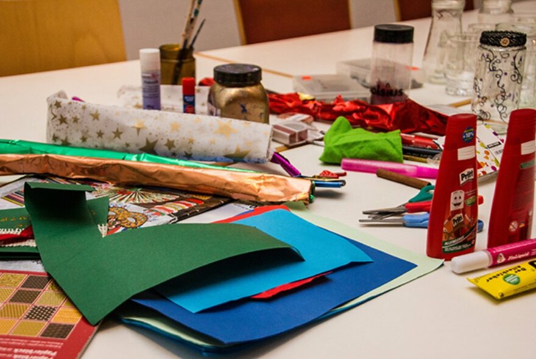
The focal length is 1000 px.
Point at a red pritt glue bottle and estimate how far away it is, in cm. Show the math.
Pixel: (455, 193)
Endpoints: (447, 260), (464, 114)
Span in the image = sqrt((464 - 447)^2 + (260 - 114)^2) = 147 px
Physical span: about 16.2 cm
Distance from the camera = focal length * physical span / span in the image = 1000 * 16.2 / 147 = 110.2 cm
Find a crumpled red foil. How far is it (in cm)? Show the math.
Pixel: (365, 112)
Endpoints: (269, 100), (446, 122)
Span in the image = sqrt((446 - 269)^2 + (122 - 100)^2) = 178 px
Physical span: about 27.7 cm
Distance from the camera = focal length * physical span / span in the image = 1000 * 27.7 / 178 = 155.6 cm
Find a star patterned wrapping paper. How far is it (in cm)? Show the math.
Pixel: (156, 131)
Endpoints: (49, 118), (270, 146)
Span in the image = sqrt((270 - 49)^2 + (146 - 118)^2) = 223 px
Physical span: about 30.5 cm
Distance from the camera = focal length * physical span / span in the image = 1000 * 30.5 / 223 = 136.8 cm
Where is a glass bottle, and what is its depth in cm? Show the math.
Pixel: (499, 75)
Endpoints: (494, 128), (505, 31)
Span in the image = sqrt((505 - 494)^2 + (128 - 31)^2) = 98 px
Physical span: about 14.9 cm
Distance from the camera = focal length * physical span / span in the image = 1000 * 14.9 / 98 = 152.0 cm
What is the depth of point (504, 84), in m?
1.535
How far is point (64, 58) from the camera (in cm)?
199.1
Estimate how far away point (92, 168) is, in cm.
129.4
